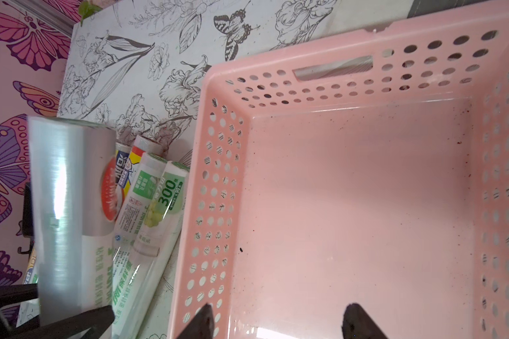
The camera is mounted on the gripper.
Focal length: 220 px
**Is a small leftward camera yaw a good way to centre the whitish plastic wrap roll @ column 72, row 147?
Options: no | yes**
yes

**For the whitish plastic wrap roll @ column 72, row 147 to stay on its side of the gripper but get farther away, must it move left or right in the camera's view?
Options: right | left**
left

